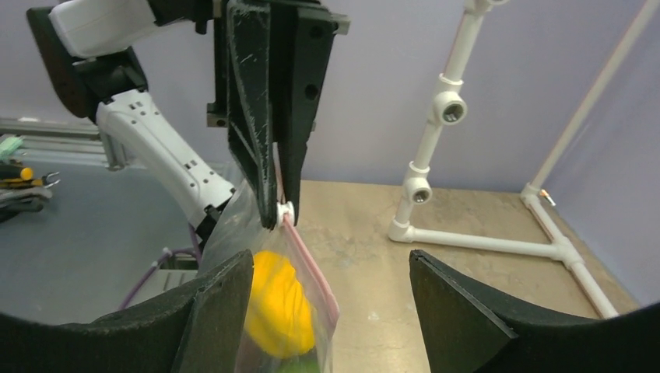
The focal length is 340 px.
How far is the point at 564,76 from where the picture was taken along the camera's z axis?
0.69m

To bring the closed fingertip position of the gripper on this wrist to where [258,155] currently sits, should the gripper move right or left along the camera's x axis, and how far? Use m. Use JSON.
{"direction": "left", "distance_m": 0.043}

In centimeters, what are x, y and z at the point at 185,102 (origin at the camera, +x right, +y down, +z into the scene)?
(-29.7, -17.5, 66.3)

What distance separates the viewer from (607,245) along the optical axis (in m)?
0.73

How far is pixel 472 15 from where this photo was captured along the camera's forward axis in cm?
39.6

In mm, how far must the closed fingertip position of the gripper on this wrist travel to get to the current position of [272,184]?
68

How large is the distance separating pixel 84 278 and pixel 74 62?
30.2cm

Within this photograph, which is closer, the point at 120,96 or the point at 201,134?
the point at 120,96

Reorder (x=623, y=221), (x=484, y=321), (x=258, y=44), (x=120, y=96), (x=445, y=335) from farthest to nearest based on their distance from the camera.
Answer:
(x=623, y=221), (x=120, y=96), (x=258, y=44), (x=445, y=335), (x=484, y=321)

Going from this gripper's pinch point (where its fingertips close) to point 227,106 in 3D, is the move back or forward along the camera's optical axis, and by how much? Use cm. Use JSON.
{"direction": "forward", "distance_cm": 7.3}

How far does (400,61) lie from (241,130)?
1.685 feet

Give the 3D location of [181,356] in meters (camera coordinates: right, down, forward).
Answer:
(-0.036, 0.039, 0.078)

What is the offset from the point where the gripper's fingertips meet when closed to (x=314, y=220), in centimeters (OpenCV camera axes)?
(-4.0, 3.2, 52.1)

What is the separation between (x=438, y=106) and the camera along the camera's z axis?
1.489ft

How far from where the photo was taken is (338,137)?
29.22 inches

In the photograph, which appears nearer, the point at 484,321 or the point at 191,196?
the point at 484,321

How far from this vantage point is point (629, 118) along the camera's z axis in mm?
703

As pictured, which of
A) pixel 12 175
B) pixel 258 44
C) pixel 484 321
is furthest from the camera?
pixel 12 175

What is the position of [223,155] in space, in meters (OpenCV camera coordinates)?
(-0.248, -0.078, 0.744)

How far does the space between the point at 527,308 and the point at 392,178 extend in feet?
2.48

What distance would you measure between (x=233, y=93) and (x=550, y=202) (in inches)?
35.94

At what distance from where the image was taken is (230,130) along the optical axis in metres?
0.23

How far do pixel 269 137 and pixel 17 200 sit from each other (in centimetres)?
59.6

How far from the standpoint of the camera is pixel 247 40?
0.18m

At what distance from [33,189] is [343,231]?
1.772 feet

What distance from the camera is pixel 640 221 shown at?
66.9cm
